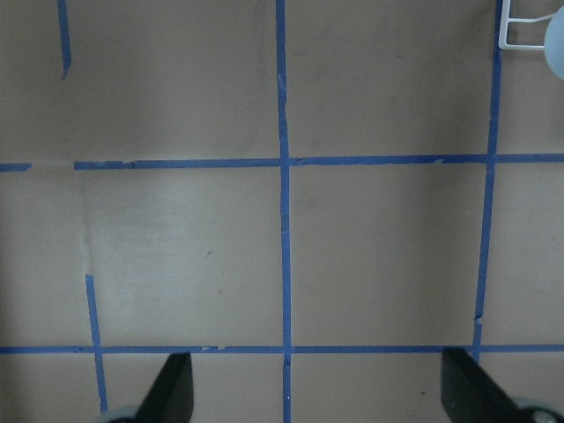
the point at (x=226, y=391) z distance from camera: 54 cm
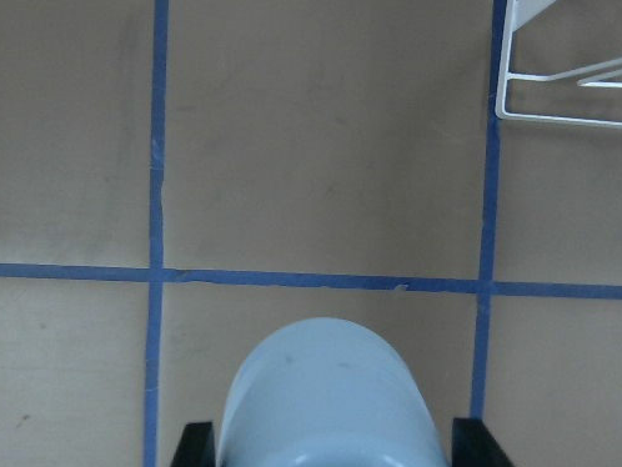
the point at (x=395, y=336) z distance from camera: 43 cm
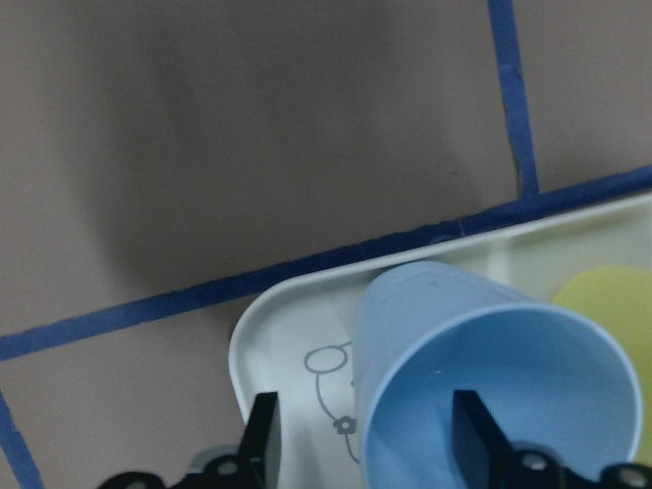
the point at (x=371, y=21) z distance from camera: 18 cm
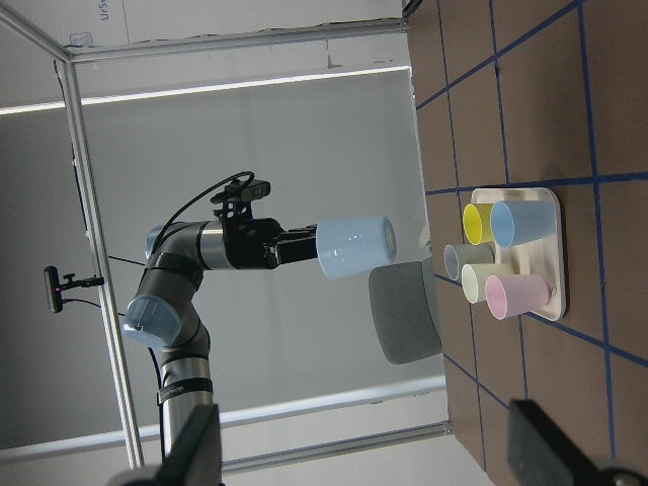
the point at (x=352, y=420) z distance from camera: 255 cm
